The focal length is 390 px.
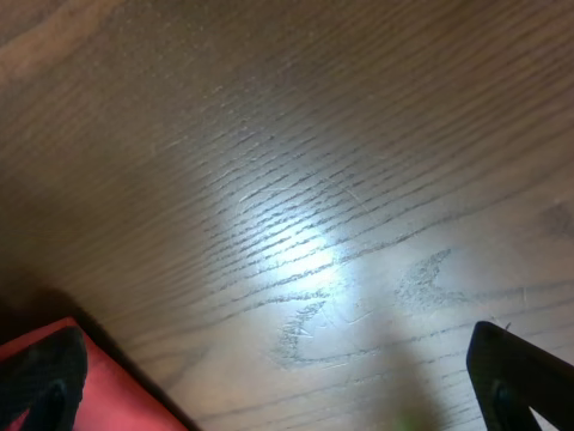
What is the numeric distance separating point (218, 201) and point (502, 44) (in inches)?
5.95

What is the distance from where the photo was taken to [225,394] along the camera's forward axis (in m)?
0.27

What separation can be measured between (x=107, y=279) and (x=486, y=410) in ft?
0.70

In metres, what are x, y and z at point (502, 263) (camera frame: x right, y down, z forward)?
(0.118, 0.026, 0.215)

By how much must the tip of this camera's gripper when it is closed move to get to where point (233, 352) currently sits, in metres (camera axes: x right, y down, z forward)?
(-0.032, 0.055, 0.159)

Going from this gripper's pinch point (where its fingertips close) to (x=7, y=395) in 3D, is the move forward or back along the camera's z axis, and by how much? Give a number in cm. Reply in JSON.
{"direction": "back", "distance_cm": 2.8}

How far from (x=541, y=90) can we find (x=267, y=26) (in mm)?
126

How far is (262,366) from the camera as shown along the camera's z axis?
25.8 centimetres

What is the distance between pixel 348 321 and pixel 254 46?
163 mm

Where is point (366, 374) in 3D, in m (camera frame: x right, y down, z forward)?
(0.052, 0.103, 0.255)

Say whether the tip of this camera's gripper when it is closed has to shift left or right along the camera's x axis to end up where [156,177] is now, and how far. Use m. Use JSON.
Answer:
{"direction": "left", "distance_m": 0.066}

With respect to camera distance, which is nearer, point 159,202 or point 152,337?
point 159,202

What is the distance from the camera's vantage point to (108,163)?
0.20m

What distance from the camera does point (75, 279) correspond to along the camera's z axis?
0.24m

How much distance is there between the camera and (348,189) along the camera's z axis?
7.91 inches

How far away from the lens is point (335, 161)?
0.20m

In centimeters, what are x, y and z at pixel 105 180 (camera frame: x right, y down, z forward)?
(-9.8, -1.9, 20.6)

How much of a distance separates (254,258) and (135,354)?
0.12 meters

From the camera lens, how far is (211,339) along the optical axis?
250 millimetres

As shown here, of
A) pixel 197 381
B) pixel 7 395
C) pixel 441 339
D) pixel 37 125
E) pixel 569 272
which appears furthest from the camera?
pixel 197 381

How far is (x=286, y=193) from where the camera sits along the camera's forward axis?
20.4 centimetres

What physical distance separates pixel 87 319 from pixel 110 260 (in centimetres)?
5.3

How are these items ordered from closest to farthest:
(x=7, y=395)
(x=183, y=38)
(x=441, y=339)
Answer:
(x=7, y=395) < (x=183, y=38) < (x=441, y=339)

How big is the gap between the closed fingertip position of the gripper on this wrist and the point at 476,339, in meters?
0.05

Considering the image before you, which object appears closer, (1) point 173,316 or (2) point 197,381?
(1) point 173,316

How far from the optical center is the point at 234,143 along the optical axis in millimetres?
193
